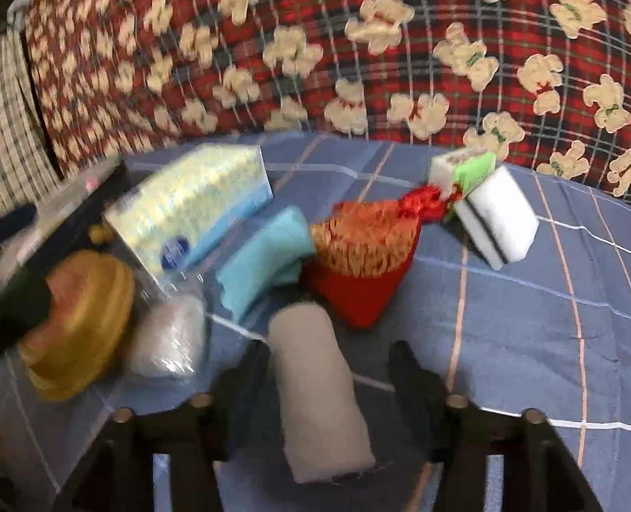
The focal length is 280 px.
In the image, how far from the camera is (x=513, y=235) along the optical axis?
0.142m

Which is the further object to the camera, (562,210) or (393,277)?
(562,210)

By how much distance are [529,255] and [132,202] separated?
1.037ft

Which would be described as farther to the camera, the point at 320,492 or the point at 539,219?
the point at 539,219

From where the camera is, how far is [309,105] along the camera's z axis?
32.8 centimetres

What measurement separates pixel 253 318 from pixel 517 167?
33.1 centimetres

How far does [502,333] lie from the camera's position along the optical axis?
0.127m

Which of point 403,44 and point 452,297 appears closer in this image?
point 452,297

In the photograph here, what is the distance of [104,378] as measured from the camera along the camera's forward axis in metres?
0.137

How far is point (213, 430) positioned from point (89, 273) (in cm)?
14.1

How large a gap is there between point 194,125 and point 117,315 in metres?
0.393

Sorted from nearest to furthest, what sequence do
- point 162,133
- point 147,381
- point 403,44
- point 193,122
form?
point 147,381 → point 403,44 → point 193,122 → point 162,133

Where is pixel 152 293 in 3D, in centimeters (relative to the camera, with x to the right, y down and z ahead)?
(-11.5, 2.4, 17.1)

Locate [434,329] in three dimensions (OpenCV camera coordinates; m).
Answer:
(0.064, 0.040, 0.138)

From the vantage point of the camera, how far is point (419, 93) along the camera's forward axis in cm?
26.6

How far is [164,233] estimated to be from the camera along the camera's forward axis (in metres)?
0.174

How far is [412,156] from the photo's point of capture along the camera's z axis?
0.286 m

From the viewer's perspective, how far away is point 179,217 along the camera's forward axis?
180mm

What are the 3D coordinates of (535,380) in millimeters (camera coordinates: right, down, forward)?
(117, 64, 102)

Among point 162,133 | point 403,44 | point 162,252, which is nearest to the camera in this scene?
point 162,252

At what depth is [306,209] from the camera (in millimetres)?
234

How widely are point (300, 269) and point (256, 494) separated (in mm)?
120

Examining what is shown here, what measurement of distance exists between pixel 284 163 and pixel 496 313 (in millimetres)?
258
